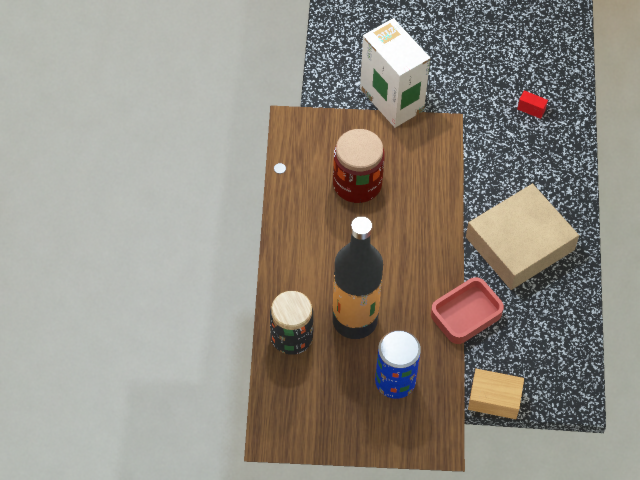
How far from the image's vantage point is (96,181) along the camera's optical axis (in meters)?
3.765

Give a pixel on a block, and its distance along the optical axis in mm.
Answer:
[532, 104], 2738 mm

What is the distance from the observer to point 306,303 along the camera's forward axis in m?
2.443

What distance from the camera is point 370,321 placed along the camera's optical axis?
248.9 centimetres

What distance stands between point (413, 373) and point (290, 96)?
5.307 feet

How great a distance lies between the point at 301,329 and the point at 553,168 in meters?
0.583

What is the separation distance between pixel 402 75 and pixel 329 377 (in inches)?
21.08

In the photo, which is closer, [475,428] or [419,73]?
[419,73]

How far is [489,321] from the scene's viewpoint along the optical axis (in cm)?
252.4

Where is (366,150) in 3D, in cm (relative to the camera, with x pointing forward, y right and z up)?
(258.1, 7.9, 15.1)

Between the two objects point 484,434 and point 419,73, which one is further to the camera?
point 484,434

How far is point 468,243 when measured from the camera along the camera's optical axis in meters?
2.625

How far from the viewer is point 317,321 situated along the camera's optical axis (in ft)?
8.340

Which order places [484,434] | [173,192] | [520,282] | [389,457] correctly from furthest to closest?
[173,192] → [484,434] → [520,282] → [389,457]

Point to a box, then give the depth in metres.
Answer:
(394, 72), 2.621 metres

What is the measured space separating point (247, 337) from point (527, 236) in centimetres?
113.0

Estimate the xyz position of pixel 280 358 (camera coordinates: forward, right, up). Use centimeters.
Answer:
(250.6, -6.5, -19.4)

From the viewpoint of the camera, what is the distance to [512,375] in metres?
2.498

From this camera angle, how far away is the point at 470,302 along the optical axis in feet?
8.401
